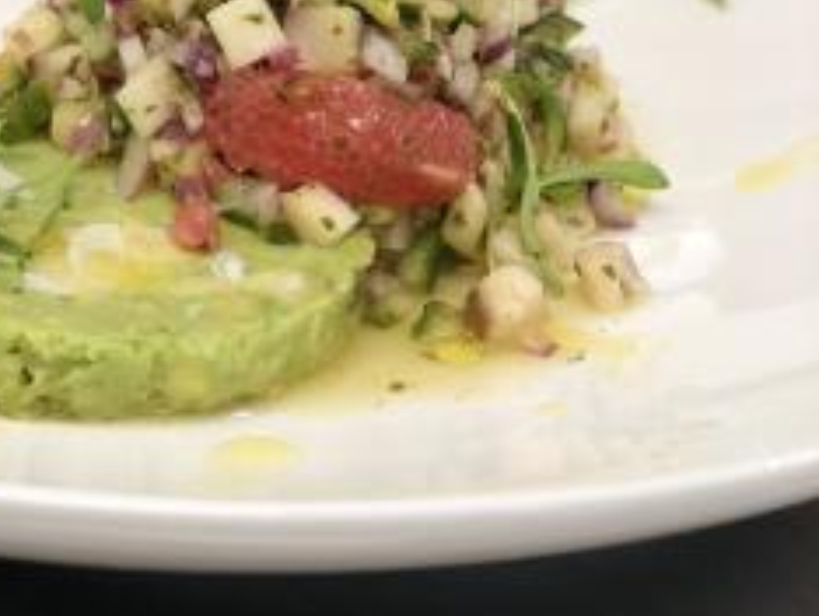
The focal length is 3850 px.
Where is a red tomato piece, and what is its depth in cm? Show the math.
Pixel: (341, 138)
Endpoints: (208, 110), (474, 166)
Size in the image = √((474 − 208)² + (166 − 110)²) = 272 px
True size ≈ 3.6 cm
Depth = focal length × true size / size in the image = 3850 × 3.6 / 272 = 51.0 cm
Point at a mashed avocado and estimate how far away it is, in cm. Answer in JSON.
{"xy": [1, 267], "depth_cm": 47.4}
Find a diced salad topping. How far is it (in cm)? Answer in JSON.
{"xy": [327, 43], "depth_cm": 51.3}
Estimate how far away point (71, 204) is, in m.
0.498
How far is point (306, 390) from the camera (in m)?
0.482
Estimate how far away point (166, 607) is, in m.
0.443
